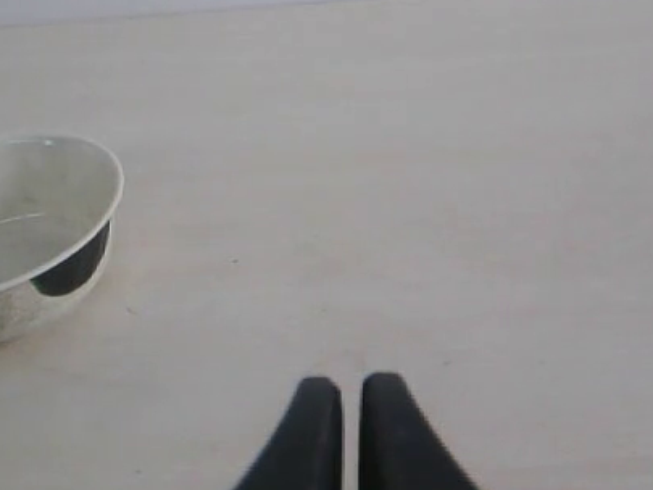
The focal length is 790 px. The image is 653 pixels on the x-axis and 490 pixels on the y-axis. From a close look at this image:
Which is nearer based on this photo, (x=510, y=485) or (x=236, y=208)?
(x=510, y=485)

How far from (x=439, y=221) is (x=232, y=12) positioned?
335 millimetres

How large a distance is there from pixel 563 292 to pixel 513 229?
51 millimetres

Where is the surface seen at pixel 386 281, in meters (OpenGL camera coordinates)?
(0.029, -0.018, -0.389)

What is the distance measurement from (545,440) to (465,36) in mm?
370

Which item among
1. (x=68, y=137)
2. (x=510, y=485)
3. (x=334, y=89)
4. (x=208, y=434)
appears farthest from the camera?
(x=334, y=89)

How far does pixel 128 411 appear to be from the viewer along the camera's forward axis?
1.115 feet

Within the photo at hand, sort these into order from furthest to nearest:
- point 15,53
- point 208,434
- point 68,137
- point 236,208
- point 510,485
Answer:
1. point 15,53
2. point 236,208
3. point 68,137
4. point 208,434
5. point 510,485

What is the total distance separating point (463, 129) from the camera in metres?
0.49

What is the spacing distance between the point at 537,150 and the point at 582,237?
3.26 inches

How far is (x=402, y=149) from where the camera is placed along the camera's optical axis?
479 mm

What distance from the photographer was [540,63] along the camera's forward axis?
0.55m

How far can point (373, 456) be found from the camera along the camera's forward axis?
0.09 meters

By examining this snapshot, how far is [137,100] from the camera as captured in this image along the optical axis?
0.55 m

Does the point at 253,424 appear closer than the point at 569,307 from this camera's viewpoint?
Yes

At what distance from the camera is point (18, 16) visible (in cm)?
66.4

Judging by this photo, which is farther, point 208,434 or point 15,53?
point 15,53

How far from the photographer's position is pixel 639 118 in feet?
1.59

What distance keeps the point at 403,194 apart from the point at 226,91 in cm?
17.9

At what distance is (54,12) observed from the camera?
26.04 inches

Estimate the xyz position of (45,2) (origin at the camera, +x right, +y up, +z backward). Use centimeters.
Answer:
(-22.9, 19.8, -65.6)

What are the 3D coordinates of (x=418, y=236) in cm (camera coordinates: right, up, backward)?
(4.8, 0.5, -41.3)

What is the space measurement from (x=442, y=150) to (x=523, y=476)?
8.92 inches
